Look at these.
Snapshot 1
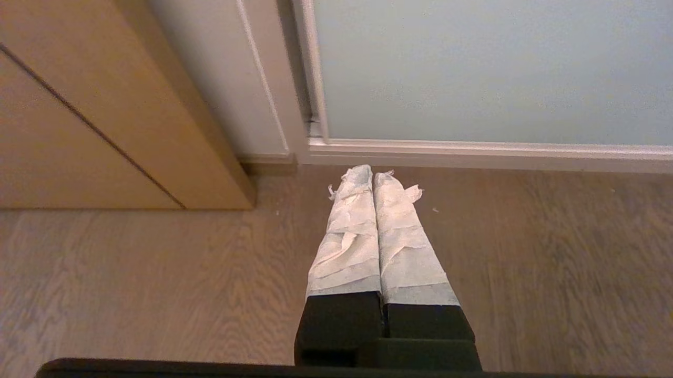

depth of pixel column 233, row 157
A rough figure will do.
About 616 millimetres
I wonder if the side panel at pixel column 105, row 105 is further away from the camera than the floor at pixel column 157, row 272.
Nope
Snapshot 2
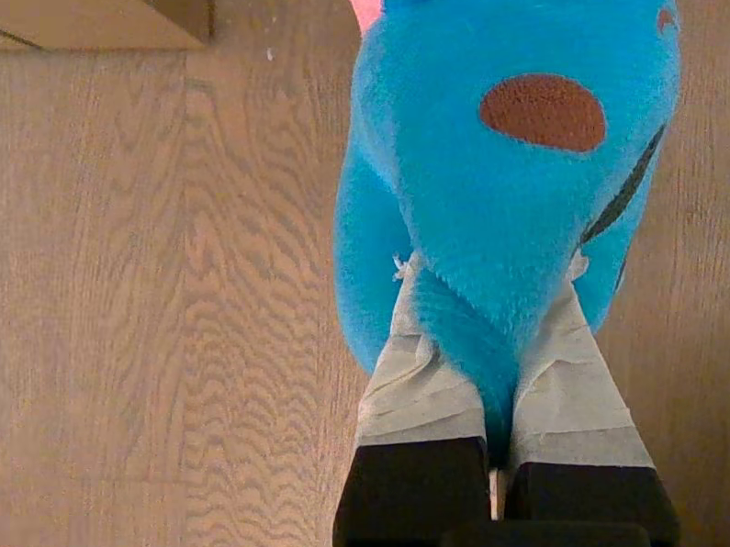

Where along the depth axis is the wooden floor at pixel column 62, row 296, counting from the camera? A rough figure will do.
About 611 millimetres
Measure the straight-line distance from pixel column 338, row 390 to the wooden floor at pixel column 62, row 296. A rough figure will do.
About 285 millimetres
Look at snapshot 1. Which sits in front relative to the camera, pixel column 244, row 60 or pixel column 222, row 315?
Pixel column 244, row 60
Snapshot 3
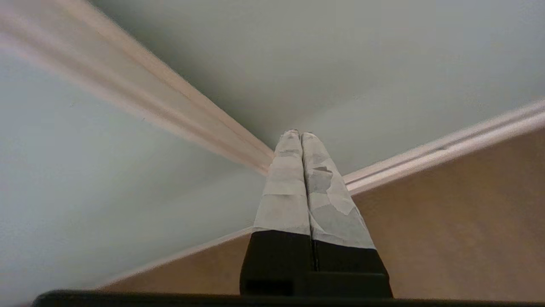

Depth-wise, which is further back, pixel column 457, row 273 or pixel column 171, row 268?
Pixel column 171, row 268
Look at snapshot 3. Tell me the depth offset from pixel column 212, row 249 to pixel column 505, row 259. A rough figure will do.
About -200 millimetres
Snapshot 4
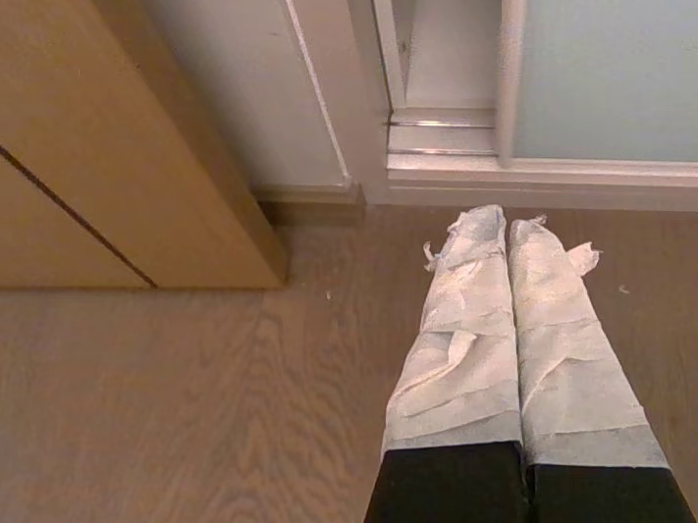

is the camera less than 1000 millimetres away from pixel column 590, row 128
Yep
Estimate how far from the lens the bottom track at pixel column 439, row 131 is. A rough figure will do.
About 768 millimetres
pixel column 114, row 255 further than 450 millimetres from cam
Yep
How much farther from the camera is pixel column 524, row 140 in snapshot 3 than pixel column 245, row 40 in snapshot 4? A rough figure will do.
189 millimetres
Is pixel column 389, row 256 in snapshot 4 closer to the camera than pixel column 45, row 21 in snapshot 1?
Nope
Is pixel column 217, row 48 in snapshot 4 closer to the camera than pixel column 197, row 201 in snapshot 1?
Yep
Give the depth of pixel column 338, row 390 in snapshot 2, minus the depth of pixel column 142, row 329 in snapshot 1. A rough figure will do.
-92 millimetres
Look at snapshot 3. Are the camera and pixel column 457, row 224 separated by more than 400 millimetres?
Yep
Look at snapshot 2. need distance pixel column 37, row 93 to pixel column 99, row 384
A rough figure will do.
About 286 millimetres
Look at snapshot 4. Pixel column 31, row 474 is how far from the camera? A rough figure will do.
About 751 millimetres
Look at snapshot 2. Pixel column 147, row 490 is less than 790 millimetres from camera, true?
Yep
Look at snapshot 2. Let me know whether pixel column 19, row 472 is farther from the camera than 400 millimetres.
Yep
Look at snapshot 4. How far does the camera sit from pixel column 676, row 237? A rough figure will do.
About 731 millimetres
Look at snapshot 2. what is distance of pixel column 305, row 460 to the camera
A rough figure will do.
About 595 millimetres
